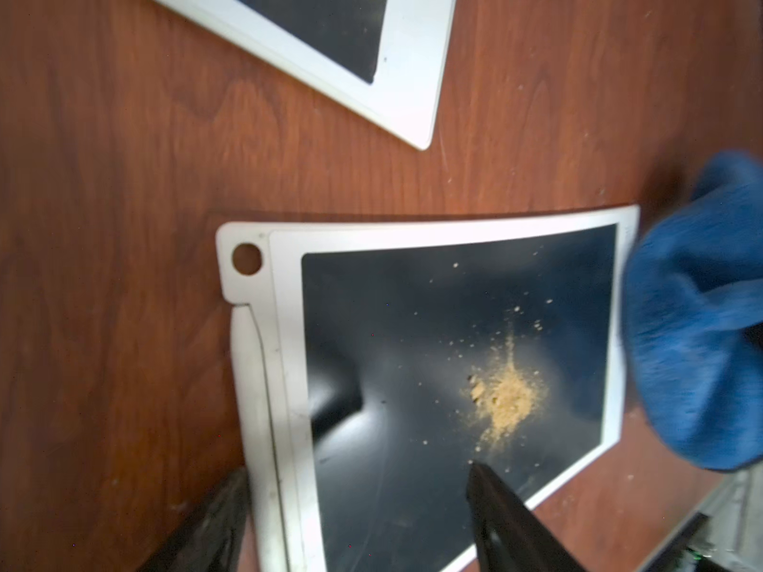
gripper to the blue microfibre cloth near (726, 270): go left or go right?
right
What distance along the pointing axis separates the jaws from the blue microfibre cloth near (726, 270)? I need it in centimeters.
10.8
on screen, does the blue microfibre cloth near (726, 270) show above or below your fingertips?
above
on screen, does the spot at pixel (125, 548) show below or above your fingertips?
below
